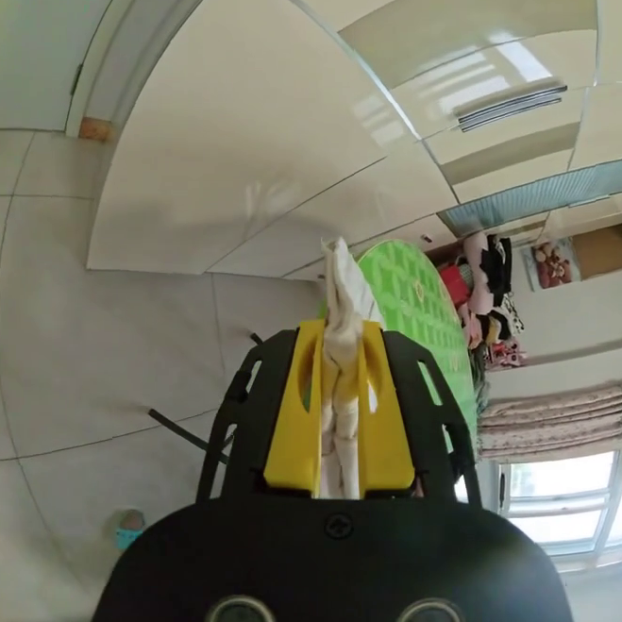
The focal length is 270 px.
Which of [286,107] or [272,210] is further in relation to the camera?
[272,210]

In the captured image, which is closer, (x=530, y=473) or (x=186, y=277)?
(x=186, y=277)

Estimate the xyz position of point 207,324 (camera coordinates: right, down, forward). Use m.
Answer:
(-0.506, 0.061, 1.239)

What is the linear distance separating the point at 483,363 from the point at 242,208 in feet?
7.95

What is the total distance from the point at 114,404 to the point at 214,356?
0.52 metres

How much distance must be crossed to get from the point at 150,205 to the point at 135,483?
3.384 ft

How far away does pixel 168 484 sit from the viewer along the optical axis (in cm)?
90.1

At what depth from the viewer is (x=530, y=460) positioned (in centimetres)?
174.4

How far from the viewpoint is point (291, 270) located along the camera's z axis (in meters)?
1.45

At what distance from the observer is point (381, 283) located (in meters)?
0.48

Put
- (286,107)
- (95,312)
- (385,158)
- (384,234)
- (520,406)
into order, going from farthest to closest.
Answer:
(520,406) > (384,234) > (95,312) > (385,158) > (286,107)

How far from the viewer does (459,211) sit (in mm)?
997

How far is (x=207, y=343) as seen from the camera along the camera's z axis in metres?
1.22

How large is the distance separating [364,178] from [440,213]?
0.53 metres

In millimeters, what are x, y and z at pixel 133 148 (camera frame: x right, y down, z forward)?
(-326, -297, 370)

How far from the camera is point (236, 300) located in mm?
1390

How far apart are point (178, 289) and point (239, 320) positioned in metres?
0.36

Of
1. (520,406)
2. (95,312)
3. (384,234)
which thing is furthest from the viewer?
(520,406)

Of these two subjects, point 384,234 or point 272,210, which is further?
point 384,234

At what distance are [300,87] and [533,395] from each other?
288.3 centimetres

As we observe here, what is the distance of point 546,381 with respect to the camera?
6.029 feet

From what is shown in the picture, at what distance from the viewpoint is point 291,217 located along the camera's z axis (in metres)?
0.82

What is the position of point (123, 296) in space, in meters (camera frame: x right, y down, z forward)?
(-0.784, -0.066, 0.953)
